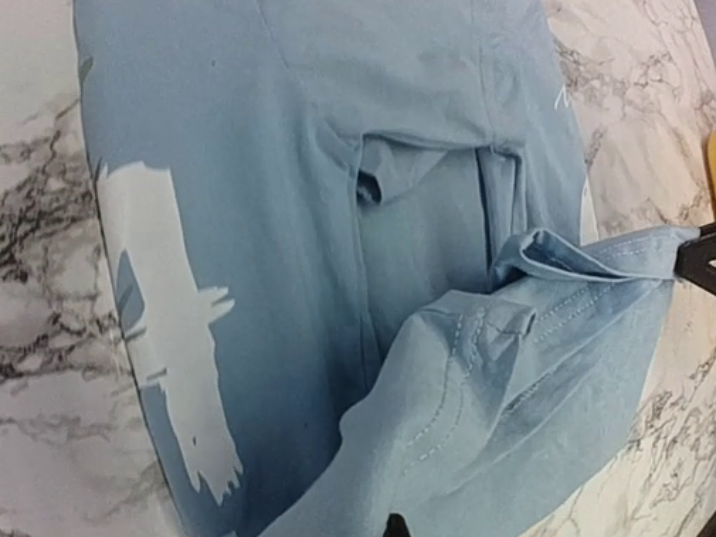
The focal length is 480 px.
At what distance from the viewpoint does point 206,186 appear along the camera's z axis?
6.70 inches

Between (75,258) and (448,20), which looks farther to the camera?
(448,20)

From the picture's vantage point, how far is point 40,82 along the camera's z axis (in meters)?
0.141

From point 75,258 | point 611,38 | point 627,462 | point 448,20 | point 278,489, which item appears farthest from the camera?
point 611,38

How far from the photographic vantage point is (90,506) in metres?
0.140

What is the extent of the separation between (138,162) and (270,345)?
8.3cm

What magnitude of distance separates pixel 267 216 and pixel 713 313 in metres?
0.452

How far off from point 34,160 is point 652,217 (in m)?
0.395

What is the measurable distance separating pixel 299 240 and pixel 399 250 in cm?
4.6

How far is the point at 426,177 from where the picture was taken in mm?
218

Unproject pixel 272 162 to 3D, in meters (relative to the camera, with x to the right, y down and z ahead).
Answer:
(-0.033, -0.042, 0.183)

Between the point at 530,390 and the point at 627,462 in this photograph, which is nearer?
the point at 530,390

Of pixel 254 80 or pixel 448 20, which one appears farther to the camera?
pixel 448 20

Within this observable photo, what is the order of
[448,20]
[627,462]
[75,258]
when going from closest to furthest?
[75,258] < [448,20] < [627,462]

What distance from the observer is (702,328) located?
0.374 meters

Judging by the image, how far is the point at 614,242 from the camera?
19.8 centimetres

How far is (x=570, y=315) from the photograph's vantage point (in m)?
0.188

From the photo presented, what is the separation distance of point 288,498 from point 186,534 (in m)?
0.044

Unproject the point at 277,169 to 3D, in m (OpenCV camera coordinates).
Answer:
(-0.032, -0.039, 0.184)

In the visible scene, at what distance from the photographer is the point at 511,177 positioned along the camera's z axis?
24.2 centimetres

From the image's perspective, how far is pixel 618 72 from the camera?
1.057 feet

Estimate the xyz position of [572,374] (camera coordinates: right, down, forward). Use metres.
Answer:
(0.098, 0.048, 0.199)

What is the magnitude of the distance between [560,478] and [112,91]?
0.906 feet
